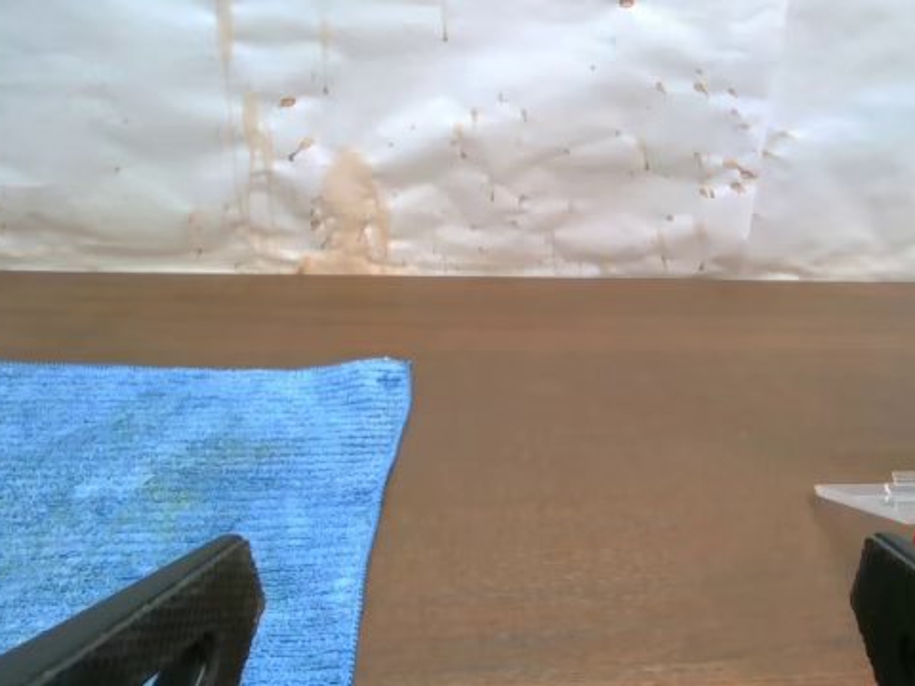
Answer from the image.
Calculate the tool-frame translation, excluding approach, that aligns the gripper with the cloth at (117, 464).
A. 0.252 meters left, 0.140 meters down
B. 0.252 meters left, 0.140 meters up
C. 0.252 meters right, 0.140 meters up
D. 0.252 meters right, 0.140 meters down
A. 0.252 meters left, 0.140 meters down
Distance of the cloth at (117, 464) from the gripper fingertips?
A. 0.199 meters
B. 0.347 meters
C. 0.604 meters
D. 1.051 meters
B. 0.347 meters
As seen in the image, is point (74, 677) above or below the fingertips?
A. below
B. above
A. below
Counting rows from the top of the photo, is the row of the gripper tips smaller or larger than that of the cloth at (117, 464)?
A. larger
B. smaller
A. larger
